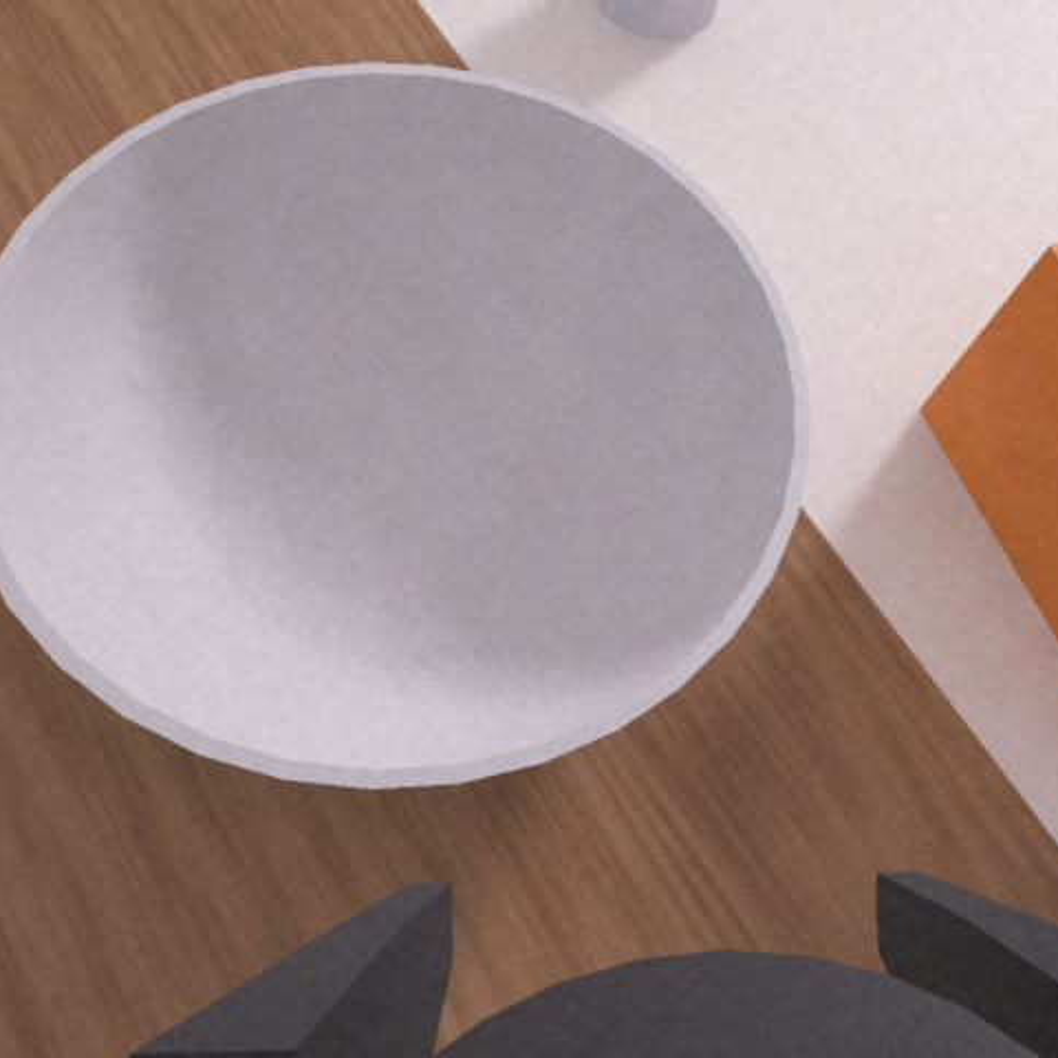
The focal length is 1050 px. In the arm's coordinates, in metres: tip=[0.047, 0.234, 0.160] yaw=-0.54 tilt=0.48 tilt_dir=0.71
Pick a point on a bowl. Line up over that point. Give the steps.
Bowl: pixel (380, 426)
Where the gripper would land: (601, 941)
Gap right in the image: about -0.049 m
Gap up in the image: about 0.111 m
Image right, in the arm's axes = (cos(yaw), sin(yaw)) = (cos(-0.54), sin(-0.54)) = (0.858, -0.514)
Image up, in the arm's axes = (-sin(yaw), cos(yaw)) = (0.514, 0.858)
Move = gap right * image right + gap up * image up = -0.049 * (0.858, -0.514) + 0.111 * (0.514, 0.858) = (0.015, 0.120) m
New position = tip + move = (0.047, 0.234) + (0.015, 0.120) = (0.062, 0.354) m
Distance to move = sqrt(0.015^2 + 0.120^2) = 0.121 m
Lined up to begin with (within 0.02 m)? 0.121 >= 0.02, so no
